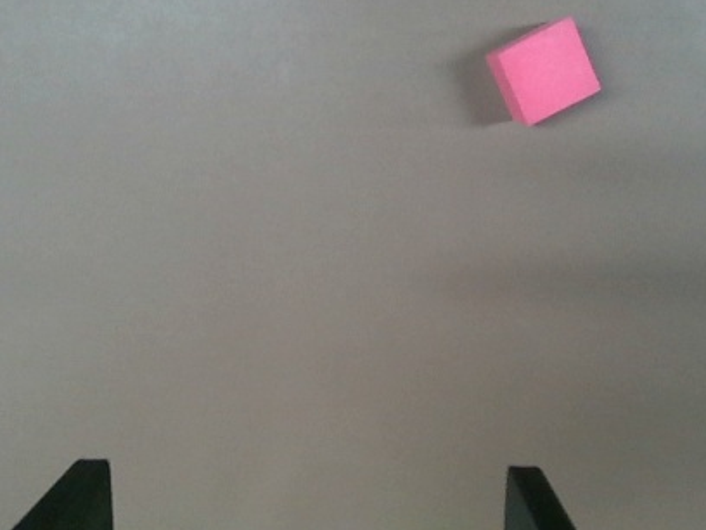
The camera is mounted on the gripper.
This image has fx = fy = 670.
Operator: Checking: how far is the surface at [182, 144] from my camera right now?
Options: 104.9 centimeters | 58.3 centimeters | 188.8 centimeters
Robot: 58.3 centimeters
Operator: The surface at [575, 402] — depth?
Options: 63.4 centimeters | 31.1 centimeters | 15.3 centimeters
Robot: 63.4 centimeters
Operator: What depth does the camera see the surface at [115, 349] at?
Options: 44.6 centimeters | 64.2 centimeters
Robot: 64.2 centimeters
